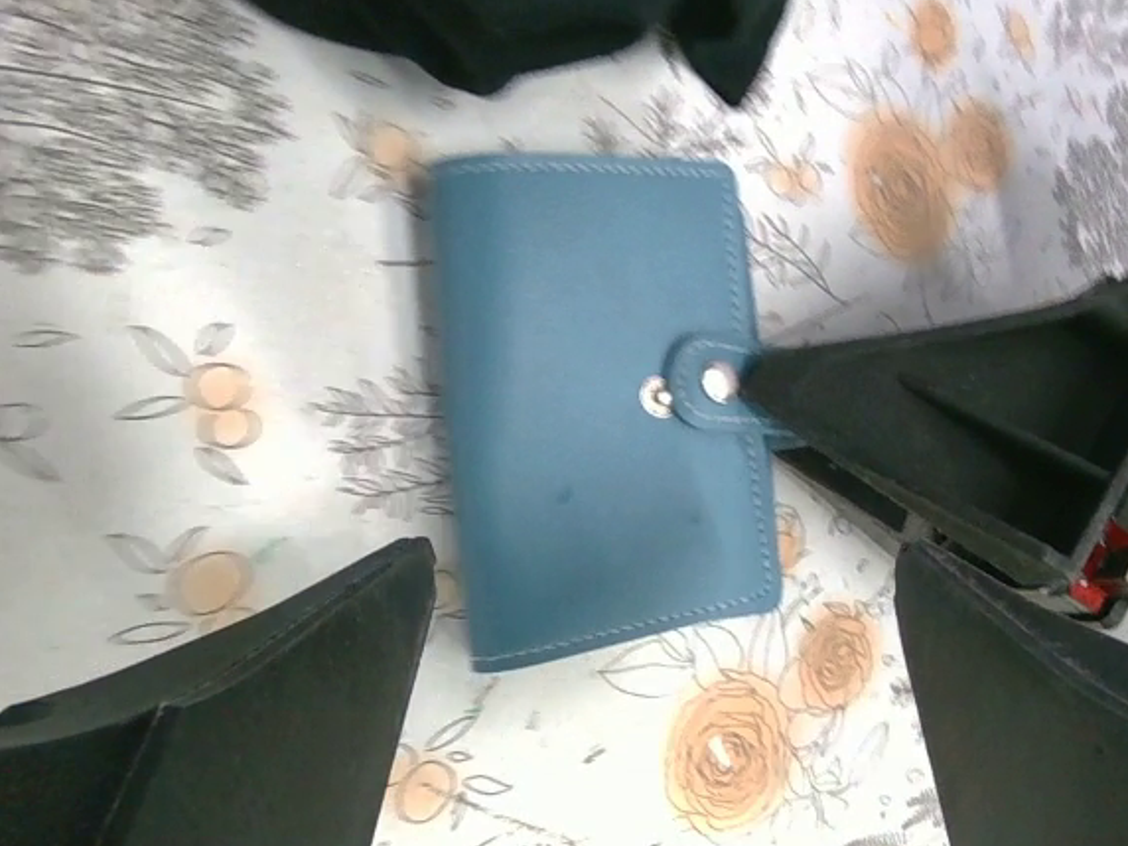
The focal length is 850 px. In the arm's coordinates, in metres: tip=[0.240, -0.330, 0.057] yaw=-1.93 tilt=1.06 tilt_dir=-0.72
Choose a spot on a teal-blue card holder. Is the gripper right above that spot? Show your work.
Teal-blue card holder: pixel (596, 486)
Going straight down, the gripper lands at: (584, 550)
Error right in the image ≈ 0.002 m
Error up in the image ≈ 0.014 m
Image right, in the arm's axes = (cos(yaw), sin(yaw)) = (cos(-1.93), sin(-1.93)) = (-0.352, -0.936)
Image up, in the arm's axes = (-sin(yaw), cos(yaw)) = (0.936, -0.352)
Move = error right × image right + error up × image up = 0.002 × (-0.352, -0.936) + 0.014 × (0.936, -0.352) = (0.012, -0.007) m
New position = tip + move = (0.240, -0.330) + (0.012, -0.007) = (0.252, -0.337) m
Length of the move = √(0.012² + (-0.007)²) = 0.014 m
Lined up (within 0.02 m)? 0.014 < 0.02, so yes
